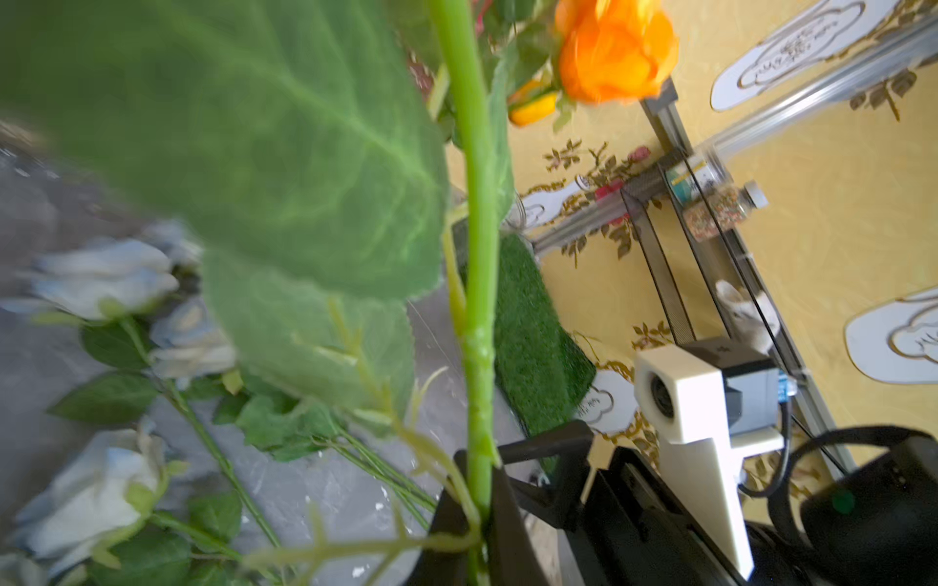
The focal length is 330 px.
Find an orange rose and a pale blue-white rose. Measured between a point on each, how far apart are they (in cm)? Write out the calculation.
Orange rose: at (620, 41), depth ~ 16.8 cm
Pale blue-white rose: at (83, 515), depth ~ 19.2 cm
Difference in the image plane ~ 39.0 cm
Depth difference = 19.2 - 16.8 = 2.4 cm
Distance = sqrt(difference in the image plane**2 + depth difference**2) = sqrt(39.0**2 + 2.4**2) = 39.1 cm
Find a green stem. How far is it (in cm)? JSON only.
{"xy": [177, 399], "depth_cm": 27.4}
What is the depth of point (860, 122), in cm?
57.6
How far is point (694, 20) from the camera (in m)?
0.51
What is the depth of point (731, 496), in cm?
13.7
